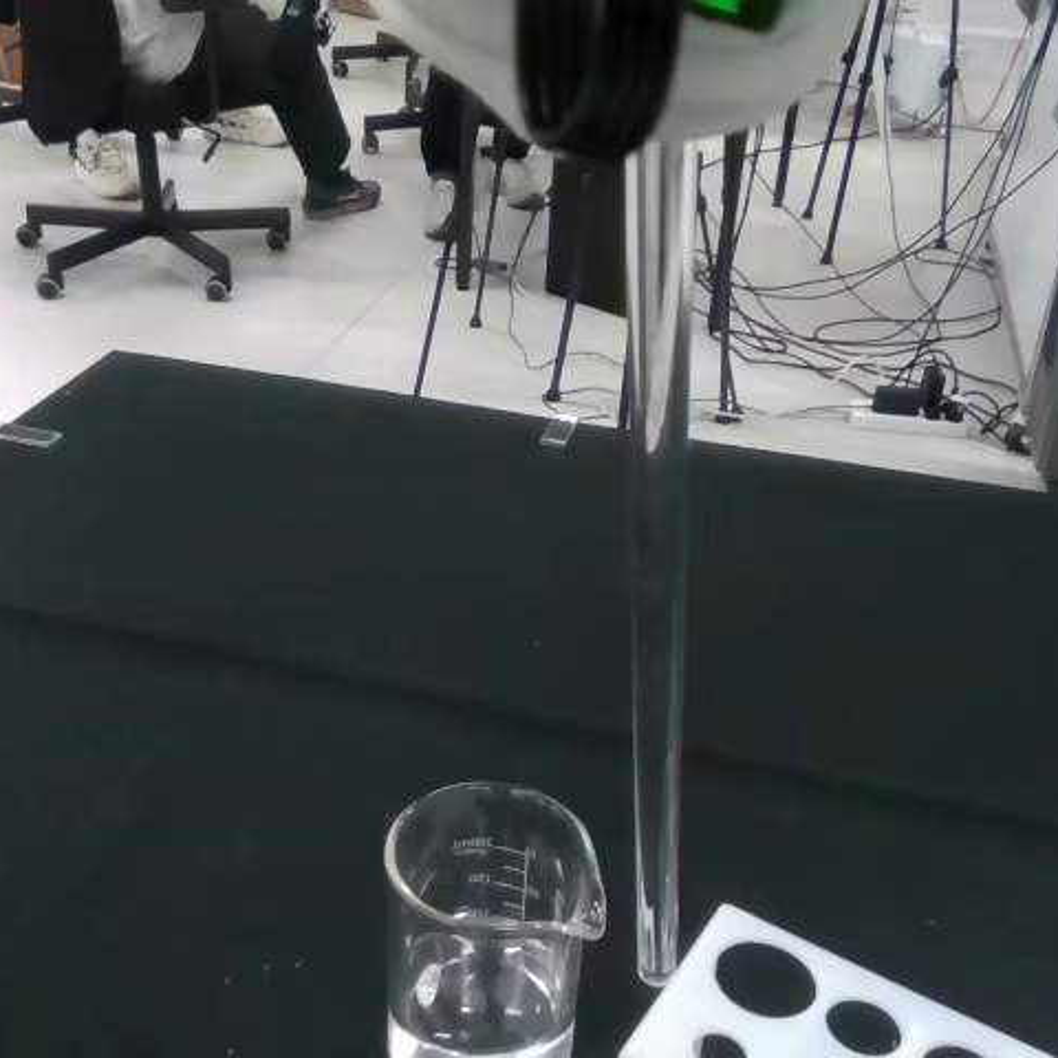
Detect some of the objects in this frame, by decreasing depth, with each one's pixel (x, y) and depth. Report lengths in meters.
1. black office chair: [408, 117]; 4.259 m
2. black tripod: [719, 322]; 3.010 m
3. black office chair: [148, 111]; 2.843 m
4. white power strip: [867, 419]; 2.731 m
5. glass beaker: [497, 887]; 0.473 m

